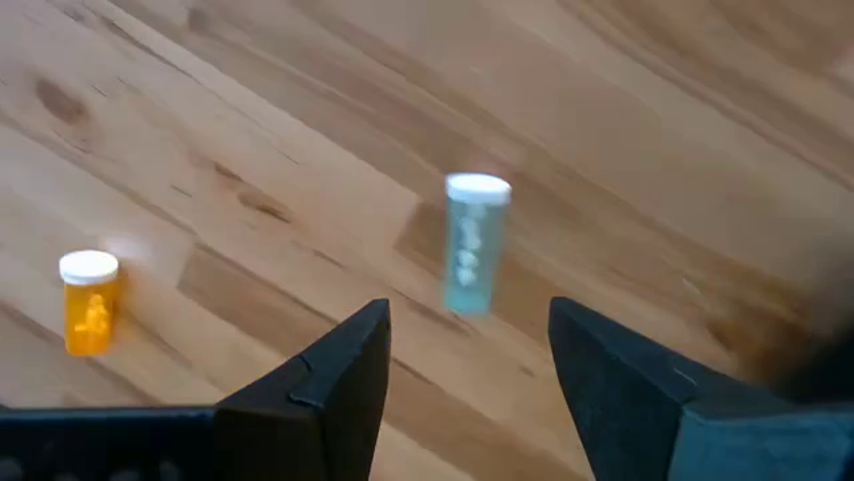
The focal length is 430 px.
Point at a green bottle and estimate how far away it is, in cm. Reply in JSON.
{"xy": [470, 247], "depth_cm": 21.4}
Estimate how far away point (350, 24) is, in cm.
19.7
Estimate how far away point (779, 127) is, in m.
0.179
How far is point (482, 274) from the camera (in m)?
0.221
